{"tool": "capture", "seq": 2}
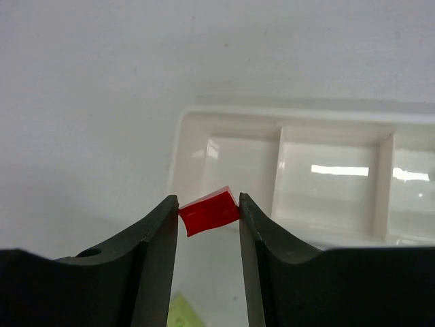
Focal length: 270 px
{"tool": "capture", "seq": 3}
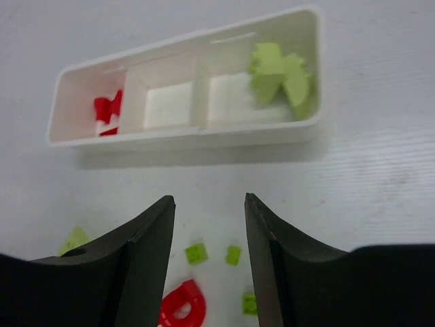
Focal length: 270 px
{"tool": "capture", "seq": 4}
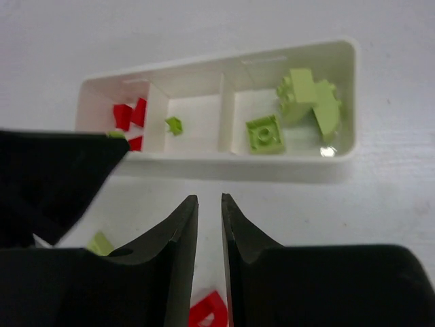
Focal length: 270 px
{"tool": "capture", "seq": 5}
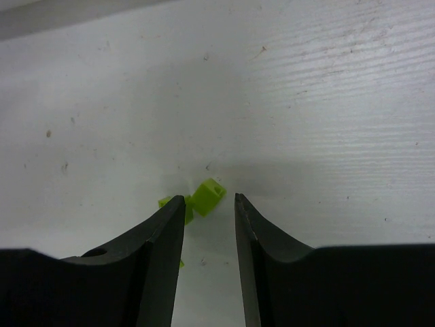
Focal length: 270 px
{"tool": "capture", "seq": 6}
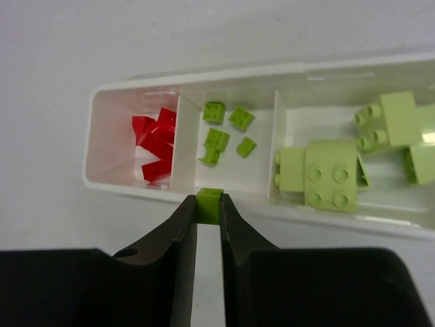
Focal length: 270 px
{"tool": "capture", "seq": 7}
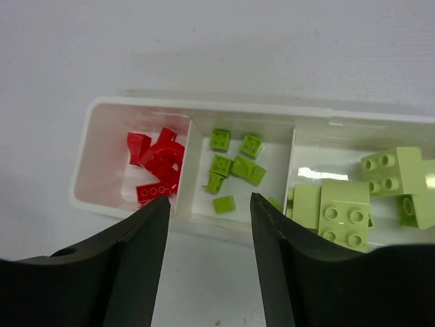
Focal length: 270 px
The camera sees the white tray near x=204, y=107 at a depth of 0.206 m.
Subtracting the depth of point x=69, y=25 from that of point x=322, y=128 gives -0.139 m.
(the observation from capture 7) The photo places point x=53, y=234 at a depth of 0.296 m.
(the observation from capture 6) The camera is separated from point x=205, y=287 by 0.257 m.
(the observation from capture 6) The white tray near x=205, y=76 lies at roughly 0.201 m from the camera.
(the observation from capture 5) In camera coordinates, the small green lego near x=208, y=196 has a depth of 0.158 m.
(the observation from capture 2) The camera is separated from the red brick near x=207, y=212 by 0.146 m.
